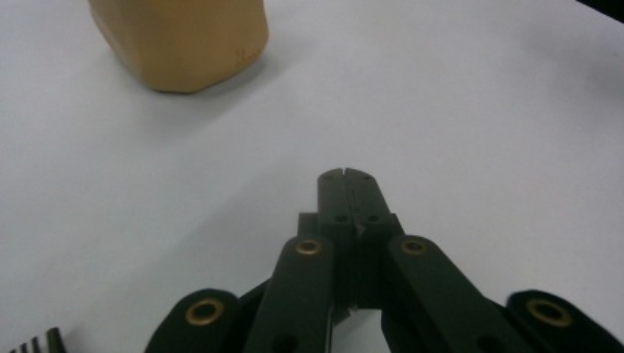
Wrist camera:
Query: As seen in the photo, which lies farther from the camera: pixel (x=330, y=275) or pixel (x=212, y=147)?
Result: Pixel (x=212, y=147)
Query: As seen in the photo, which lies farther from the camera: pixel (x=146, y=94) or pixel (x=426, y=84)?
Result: Pixel (x=426, y=84)
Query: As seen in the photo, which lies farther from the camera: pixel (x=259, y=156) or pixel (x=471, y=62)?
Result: Pixel (x=471, y=62)
